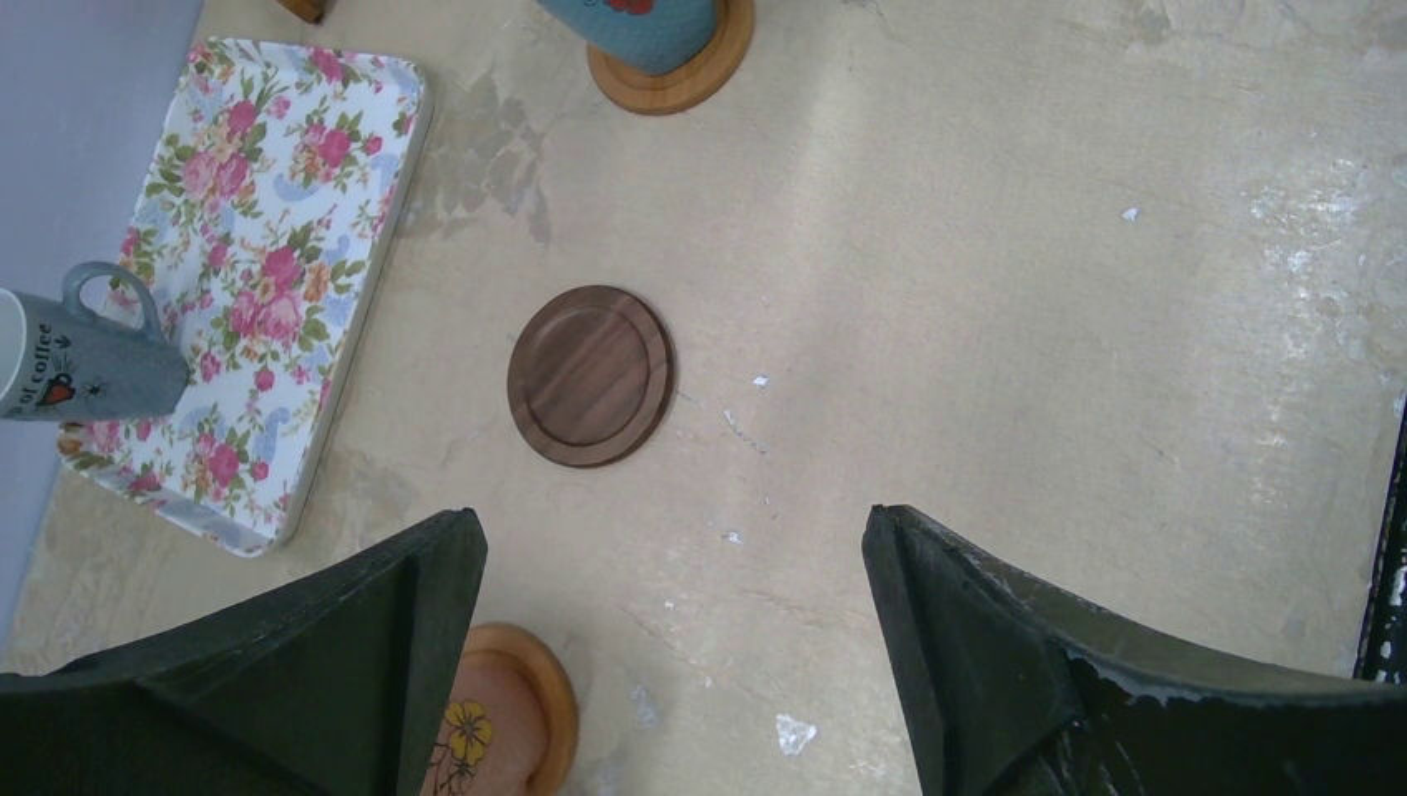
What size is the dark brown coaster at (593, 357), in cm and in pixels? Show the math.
Real size ≈ 8.8 cm
Edge pixels: (590, 287), (590, 466)
Size in pixels = 466 − 287 = 179 px
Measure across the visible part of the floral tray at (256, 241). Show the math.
Real size ≈ 29.8 cm
Edge pixels: (166, 518), (319, 48)
Size in pixels = √((319 − 166)² + (518 − 48)²) = 494 px
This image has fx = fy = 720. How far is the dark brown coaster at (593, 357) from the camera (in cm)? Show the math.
Distance = focal length × real size ÷ size in pixels = 720 × 8.8 ÷ 179 = 35.4 cm
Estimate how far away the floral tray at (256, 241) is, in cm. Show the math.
Distance = focal length × real size ÷ size in pixels = 720 × 29.8 ÷ 494 = 43.4 cm
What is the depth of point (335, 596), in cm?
9.5
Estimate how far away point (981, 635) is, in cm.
9.2
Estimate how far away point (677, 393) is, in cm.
33.8
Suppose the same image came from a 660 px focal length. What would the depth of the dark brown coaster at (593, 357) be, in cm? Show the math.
Distance = focal length × real size ÷ size in pixels = 660 × 8.8 ÷ 179 = 32.4 cm
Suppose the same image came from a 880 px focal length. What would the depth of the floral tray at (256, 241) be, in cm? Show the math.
Distance = focal length × real size ÷ size in pixels = 880 × 29.8 ÷ 494 = 53.1 cm
